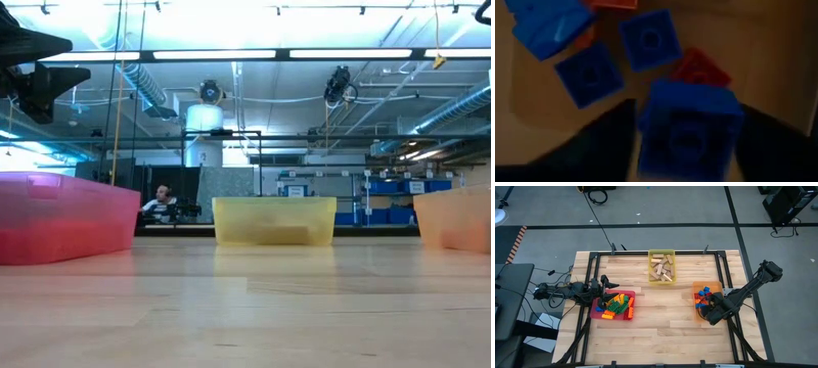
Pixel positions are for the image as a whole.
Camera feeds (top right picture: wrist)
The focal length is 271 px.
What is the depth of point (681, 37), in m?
0.188
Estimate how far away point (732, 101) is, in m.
0.100
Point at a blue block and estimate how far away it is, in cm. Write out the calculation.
Location: (687, 130)
Endpoints: (639, 125), (737, 140)
Size in pixels = sqrt((737 - 639)**2 + (140 - 125)**2) = 99 px
Actual size ~ 3.5 cm
Distance = focal length * actual size / size in pixels = 271 * 3.5 / 99 = 9.6 cm
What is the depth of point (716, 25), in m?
0.188
